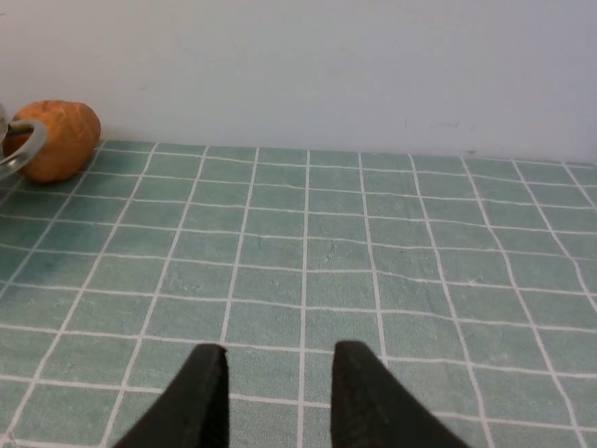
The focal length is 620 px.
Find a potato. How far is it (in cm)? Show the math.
Pixel: (70, 119)
Opposite edges: (54, 100), (65, 179)
Size in the image = √((65 − 54)² + (179 − 100)²) = 80 px
True size ≈ 5.9 cm
Distance from the camera = focal length × true size ÷ size in the image = 620 × 5.9 ÷ 80 = 45.7 cm
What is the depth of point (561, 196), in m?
0.467
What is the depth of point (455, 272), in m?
0.386
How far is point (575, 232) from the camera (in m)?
0.426
